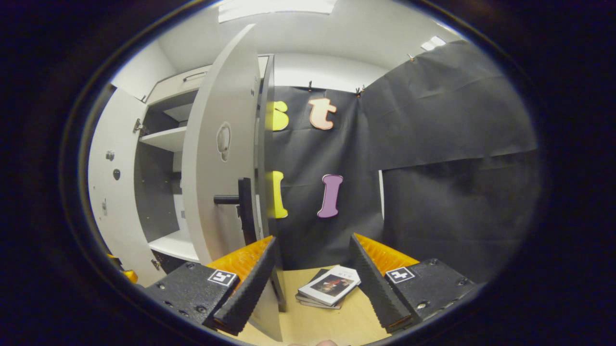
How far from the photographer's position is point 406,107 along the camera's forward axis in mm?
570

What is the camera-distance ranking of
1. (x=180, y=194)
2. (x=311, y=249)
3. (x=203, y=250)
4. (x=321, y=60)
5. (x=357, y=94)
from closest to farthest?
(x=203, y=250) → (x=180, y=194) → (x=311, y=249) → (x=357, y=94) → (x=321, y=60)

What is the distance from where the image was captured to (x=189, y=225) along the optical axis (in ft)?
0.28

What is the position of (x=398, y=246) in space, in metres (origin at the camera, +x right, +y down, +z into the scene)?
(0.489, 0.440, 0.640)

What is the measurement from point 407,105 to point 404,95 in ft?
0.24

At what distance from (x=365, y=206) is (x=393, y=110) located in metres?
0.67

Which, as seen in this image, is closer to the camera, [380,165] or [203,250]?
[203,250]

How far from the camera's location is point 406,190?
0.62m

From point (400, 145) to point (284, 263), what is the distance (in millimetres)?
1030

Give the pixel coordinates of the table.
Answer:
(337, 322)

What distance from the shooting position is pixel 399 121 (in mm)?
639

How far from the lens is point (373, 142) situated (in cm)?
86.5

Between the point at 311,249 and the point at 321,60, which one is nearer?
the point at 311,249

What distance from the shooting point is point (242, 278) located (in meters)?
0.07

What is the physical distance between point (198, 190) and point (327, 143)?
89.4 cm

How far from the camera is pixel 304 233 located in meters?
0.86

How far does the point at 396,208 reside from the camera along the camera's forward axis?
69.4cm

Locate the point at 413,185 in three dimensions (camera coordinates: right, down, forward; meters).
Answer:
(0.485, 0.050, 0.586)
